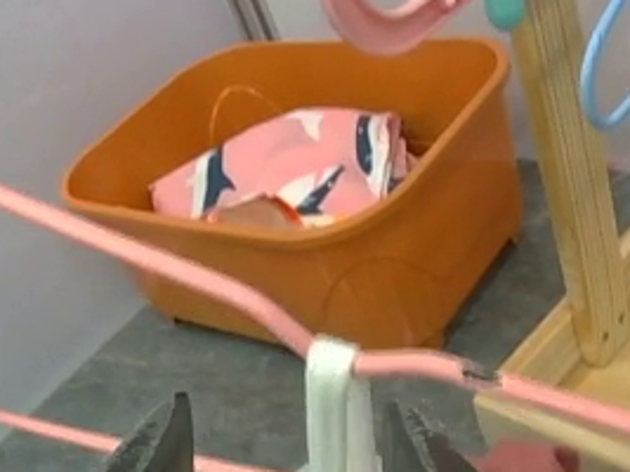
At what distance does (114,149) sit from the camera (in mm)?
905

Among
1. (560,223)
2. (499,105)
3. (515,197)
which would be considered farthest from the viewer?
(515,197)

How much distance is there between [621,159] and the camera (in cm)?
87.4

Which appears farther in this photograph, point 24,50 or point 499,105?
point 24,50

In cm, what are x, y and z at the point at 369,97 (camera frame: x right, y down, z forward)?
(5.2, -13.1, 89.3)

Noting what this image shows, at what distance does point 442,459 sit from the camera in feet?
0.378

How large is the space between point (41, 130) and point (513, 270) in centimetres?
48.0

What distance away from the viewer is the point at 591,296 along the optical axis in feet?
2.075

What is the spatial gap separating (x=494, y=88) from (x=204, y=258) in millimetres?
261

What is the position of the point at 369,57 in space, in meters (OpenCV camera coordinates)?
(0.050, -0.164, 0.867)

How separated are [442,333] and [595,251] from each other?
0.523 ft

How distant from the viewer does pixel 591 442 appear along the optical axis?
1.839 ft

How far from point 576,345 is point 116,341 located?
46.7 centimetres

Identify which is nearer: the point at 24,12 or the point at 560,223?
the point at 560,223

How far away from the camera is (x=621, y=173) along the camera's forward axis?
0.862 meters

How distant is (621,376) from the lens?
65.7 cm

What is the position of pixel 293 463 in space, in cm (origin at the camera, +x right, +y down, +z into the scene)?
(-1.6, 17.6, 70.4)

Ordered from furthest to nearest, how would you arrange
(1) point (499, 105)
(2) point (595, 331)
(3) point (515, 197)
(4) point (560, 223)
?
1. (3) point (515, 197)
2. (1) point (499, 105)
3. (2) point (595, 331)
4. (4) point (560, 223)

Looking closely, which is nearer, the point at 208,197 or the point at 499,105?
the point at 499,105

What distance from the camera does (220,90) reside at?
3.226 ft

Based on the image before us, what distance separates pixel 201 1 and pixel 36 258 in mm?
337

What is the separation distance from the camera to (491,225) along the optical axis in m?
0.763

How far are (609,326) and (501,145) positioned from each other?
0.576ft
